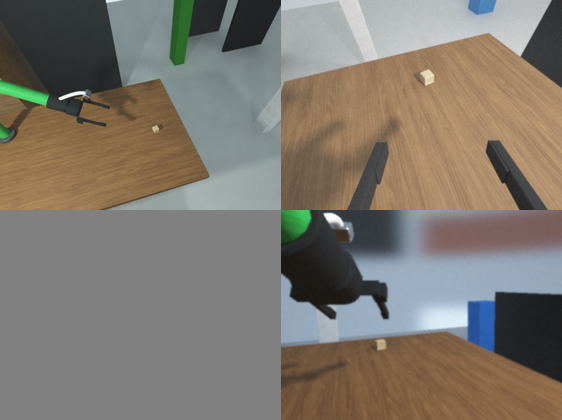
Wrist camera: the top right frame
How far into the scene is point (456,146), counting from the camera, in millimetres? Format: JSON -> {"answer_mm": 264}
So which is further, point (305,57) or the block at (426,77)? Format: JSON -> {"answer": "point (305,57)"}
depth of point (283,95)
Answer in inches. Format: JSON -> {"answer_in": 14.6}
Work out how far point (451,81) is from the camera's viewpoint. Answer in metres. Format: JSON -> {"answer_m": 0.367}
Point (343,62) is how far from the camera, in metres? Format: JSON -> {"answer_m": 2.014}
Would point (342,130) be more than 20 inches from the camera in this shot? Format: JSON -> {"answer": false}
